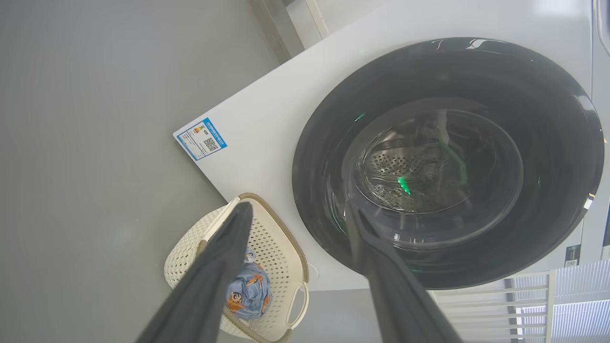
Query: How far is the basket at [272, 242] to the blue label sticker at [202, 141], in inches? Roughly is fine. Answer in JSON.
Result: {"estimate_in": 11}
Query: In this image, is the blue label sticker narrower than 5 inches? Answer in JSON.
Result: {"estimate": true}
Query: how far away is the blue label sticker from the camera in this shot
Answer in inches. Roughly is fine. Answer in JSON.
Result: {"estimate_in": 19}
